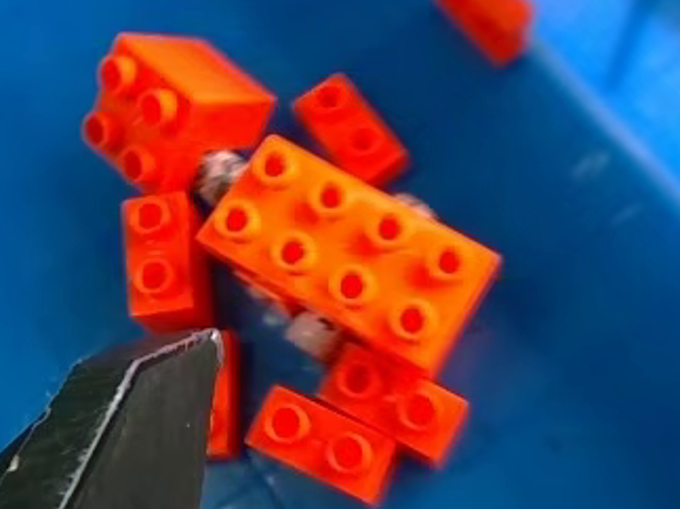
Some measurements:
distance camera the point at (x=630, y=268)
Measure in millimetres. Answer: 204 millimetres
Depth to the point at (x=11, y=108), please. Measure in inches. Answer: 10 inches
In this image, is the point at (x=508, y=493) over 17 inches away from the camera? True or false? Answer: false
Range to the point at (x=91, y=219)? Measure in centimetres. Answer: 23 centimetres
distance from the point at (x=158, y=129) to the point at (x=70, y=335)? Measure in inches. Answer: 2 inches
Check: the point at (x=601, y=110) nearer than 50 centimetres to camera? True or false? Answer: true
